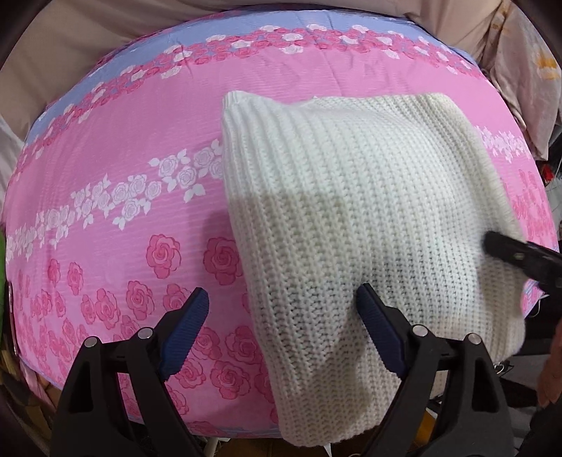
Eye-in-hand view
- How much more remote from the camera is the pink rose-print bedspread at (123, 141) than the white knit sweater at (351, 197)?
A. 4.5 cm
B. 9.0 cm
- B
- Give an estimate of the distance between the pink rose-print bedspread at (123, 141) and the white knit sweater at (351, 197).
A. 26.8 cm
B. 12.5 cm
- A
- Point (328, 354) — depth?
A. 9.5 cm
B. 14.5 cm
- A
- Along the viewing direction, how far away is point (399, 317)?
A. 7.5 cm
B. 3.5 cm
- A
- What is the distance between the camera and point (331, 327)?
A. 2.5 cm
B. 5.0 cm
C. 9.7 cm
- C
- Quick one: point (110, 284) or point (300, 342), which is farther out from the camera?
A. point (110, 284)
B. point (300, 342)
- A
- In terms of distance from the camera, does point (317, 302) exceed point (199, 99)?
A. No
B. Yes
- A
